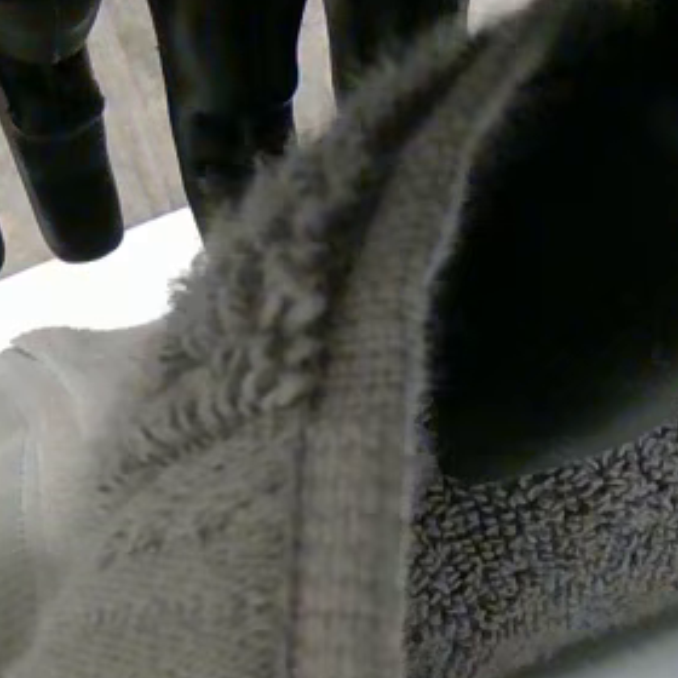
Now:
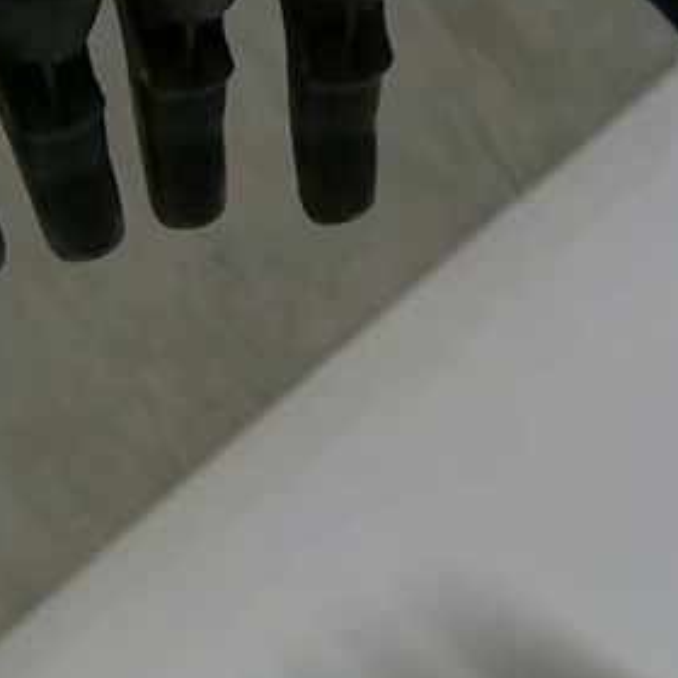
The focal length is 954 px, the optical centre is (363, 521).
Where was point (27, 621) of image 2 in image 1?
out of view
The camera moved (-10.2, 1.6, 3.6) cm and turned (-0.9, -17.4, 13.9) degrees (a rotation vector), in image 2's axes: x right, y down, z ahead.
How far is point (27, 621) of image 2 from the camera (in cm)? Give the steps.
Same point in image 1: out of view, so can't triangulate
Depth by eye ≈ 64.3 cm
